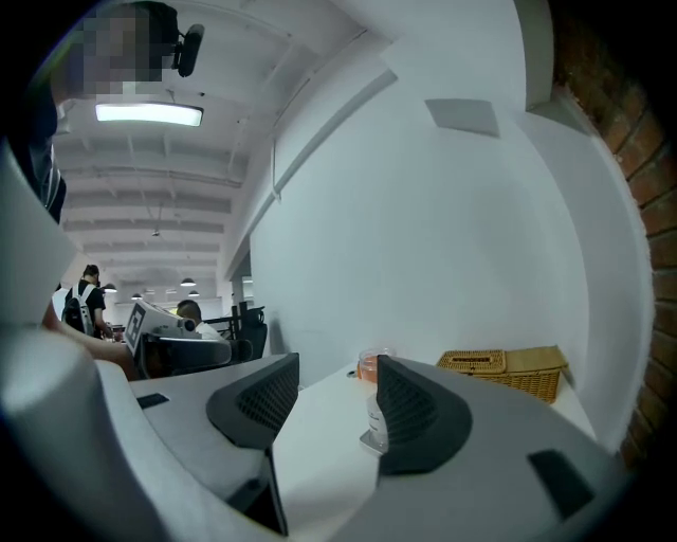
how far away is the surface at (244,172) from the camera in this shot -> 2215 millimeters
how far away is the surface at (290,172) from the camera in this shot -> 1128 millimeters
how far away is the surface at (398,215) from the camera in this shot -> 563 millimeters
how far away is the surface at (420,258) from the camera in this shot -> 509 millimeters
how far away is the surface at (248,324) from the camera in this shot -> 1218 millimeters
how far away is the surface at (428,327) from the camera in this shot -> 483 millimeters
